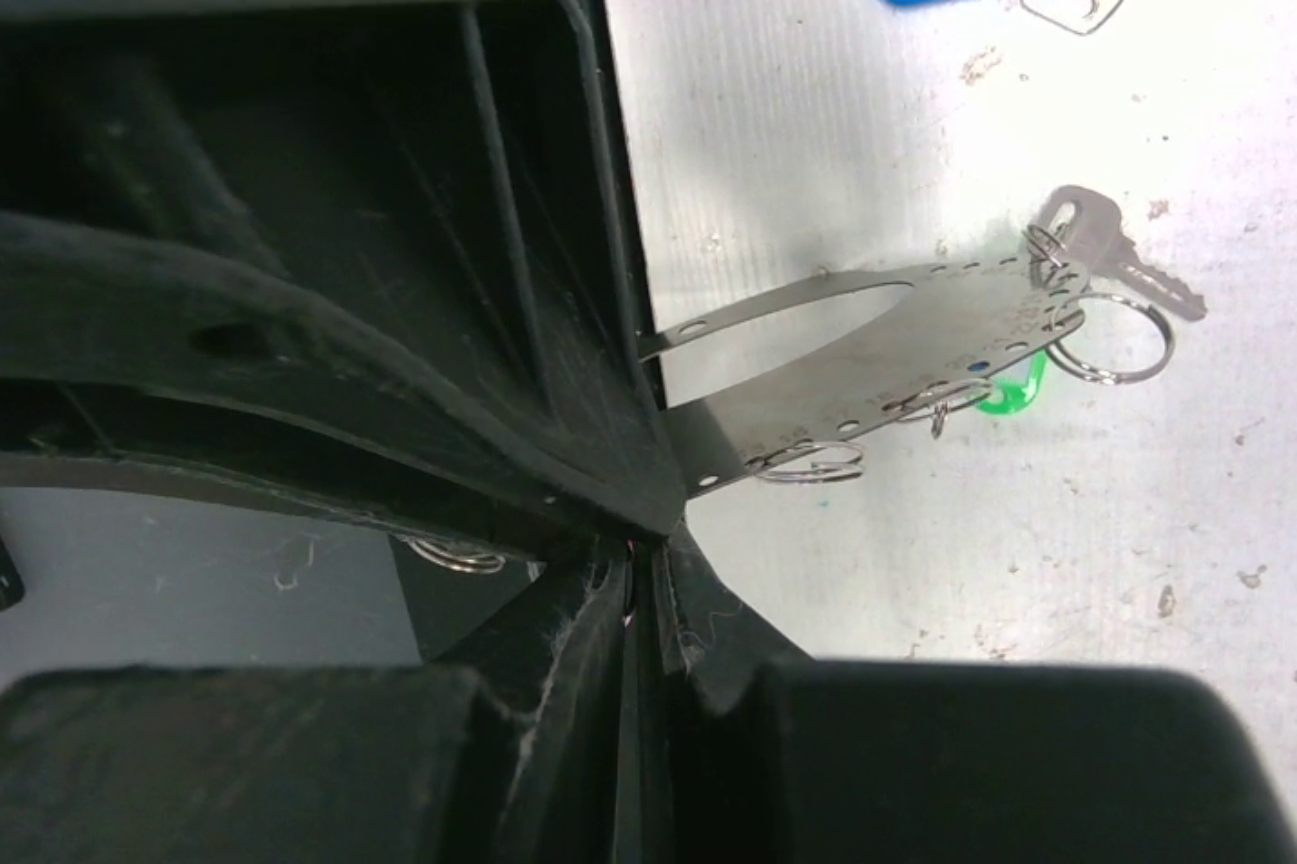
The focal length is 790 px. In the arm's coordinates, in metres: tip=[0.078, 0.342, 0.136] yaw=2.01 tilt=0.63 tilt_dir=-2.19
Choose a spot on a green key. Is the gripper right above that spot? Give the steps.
Green key: pixel (1017, 393)
Where the gripper would land: (766, 363)
Gap right in the image ≈ 0.079 m
Gap up in the image ≈ -0.003 m
Image right, in the arm's axes = (cos(yaw), sin(yaw)) = (cos(2.01), sin(2.01)) = (-0.425, 0.905)
Image up, in the arm's axes = (-sin(yaw), cos(yaw)) = (-0.905, -0.425)
Move = gap right × image right + gap up × image up = 0.079 × (-0.425, 0.905) + (-0.003) × (-0.905, -0.425) = (-0.031, 0.073) m
Target = tip + move = (0.078, 0.342) + (-0.031, 0.073) = (0.047, 0.415) m
Length of the move = √((-0.031)² + 0.073²) = 0.079 m
Lined up (within 0.02 m)? 0.079 ≥ 0.02, so no
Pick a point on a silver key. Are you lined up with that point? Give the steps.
Silver key: pixel (1102, 254)
Where the gripper would land: (766, 363)
Gap right in the image ≈ 0.095 m
Gap up in the image ≈ 0.040 m
Image right, in the arm's axes = (cos(yaw), sin(yaw)) = (cos(2.01), sin(2.01)) = (-0.425, 0.905)
Image up, in the arm's axes = (-sin(yaw), cos(yaw)) = (-0.905, -0.425)
Move = gap right × image right + gap up × image up = 0.095 × (-0.425, 0.905) + 0.040 × (-0.905, -0.425) = (-0.077, 0.069) m
Target = tip + move = (0.078, 0.342) + (-0.077, 0.069) = (0.001, 0.411) m
Length of the move = √((-0.077)² + 0.069²) = 0.103 m
Lined up (within 0.02 m)? 0.103 ≥ 0.02, so no
